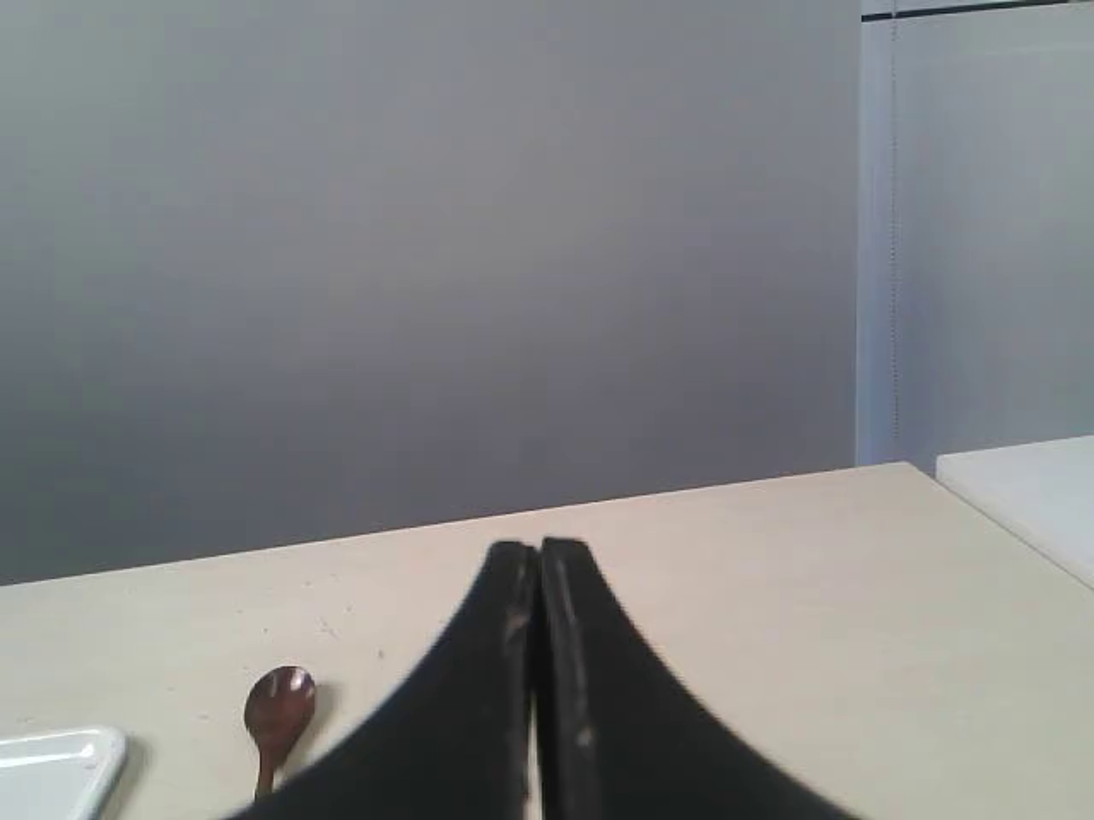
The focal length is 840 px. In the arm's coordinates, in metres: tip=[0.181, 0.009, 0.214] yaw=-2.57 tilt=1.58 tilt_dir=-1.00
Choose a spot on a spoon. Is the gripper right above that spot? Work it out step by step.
Spoon: at (279, 709)
Going straight down, the gripper lands: below the picture
Error right in the picture ~ -0.175 m
Error up in the picture ~ 0.284 m
Picture right, in the arm's axes = (cos(yaw), sin(yaw)) = (cos(-2.57), sin(-2.57)) = (-0.841, -0.541)
Picture up, in the arm's axes = (-sin(yaw), cos(yaw)) = (0.541, -0.841)
Move = error right * picture right + error up * picture up = -0.175 * (-0.841, -0.541) + 0.284 * (0.541, -0.841) = (0.301, -0.144) m
Target = tip + move = (0.181, 0.009) + (0.301, -0.144) = (0.482, -0.135) m
Distance to move = sqrt(0.301**2 + (-0.144)**2) = 0.334 m
Lined up (within 0.02 m)? 0.334 >= 0.02, so no
